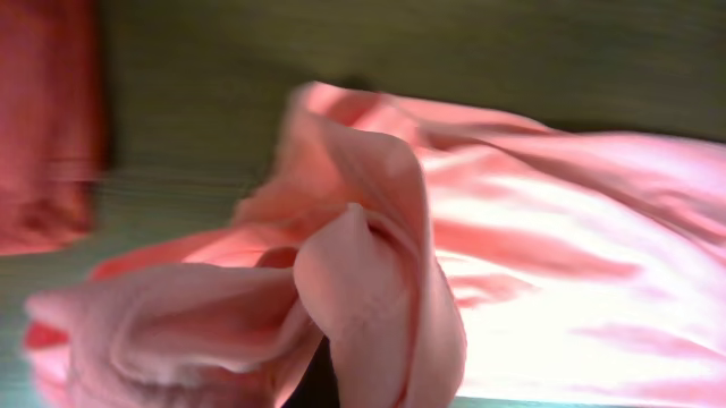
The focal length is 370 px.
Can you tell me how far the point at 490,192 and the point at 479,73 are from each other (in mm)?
88

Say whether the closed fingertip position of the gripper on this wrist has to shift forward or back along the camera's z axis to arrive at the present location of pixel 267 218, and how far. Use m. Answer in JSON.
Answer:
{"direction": "forward", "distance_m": 0.161}

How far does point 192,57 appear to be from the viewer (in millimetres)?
258

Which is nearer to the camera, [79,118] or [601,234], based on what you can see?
[79,118]

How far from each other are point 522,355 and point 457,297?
70 mm

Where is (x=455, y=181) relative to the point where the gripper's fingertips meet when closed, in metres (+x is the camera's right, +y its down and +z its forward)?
(0.068, -0.051, 0.176)

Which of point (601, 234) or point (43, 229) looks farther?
point (601, 234)

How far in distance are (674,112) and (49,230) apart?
45.6 cm

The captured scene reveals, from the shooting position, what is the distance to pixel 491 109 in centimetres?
27.0

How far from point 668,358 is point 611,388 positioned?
50 mm

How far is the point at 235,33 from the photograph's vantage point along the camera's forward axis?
0.259 m

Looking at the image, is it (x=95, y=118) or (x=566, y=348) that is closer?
(x=95, y=118)

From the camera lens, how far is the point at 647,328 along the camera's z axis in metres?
0.284

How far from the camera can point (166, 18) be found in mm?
256

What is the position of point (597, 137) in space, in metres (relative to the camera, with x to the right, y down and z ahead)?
(0.174, -0.050, 0.273)

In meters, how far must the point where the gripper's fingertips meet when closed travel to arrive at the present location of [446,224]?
0.190

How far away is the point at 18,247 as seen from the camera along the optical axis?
24.1 cm

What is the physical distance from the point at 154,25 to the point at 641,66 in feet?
1.169

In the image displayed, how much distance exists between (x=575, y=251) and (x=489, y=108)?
127mm

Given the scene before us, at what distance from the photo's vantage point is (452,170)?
27.1 cm

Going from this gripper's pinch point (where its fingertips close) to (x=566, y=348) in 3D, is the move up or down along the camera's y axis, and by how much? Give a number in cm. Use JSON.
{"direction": "down", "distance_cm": 7.8}

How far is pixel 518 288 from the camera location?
278 millimetres

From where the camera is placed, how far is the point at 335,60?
26.3 cm

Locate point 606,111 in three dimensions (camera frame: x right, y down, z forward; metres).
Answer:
(0.182, -0.070, 0.274)

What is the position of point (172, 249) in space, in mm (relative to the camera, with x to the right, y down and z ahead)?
(-135, 32, 259)
